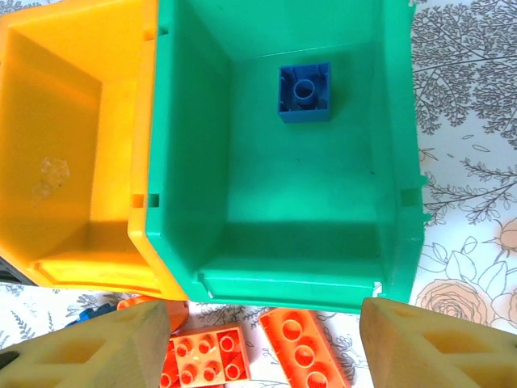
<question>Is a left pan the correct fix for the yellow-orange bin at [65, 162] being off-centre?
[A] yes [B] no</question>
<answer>A</answer>
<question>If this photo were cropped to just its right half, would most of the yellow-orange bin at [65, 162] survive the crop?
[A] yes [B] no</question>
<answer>B</answer>
